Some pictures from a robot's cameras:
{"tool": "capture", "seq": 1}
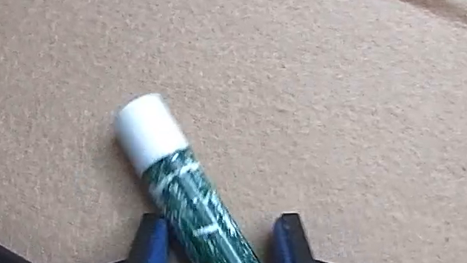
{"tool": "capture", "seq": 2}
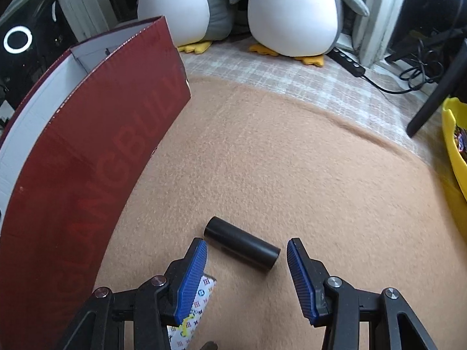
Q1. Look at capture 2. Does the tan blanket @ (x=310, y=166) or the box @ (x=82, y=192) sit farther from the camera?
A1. the tan blanket

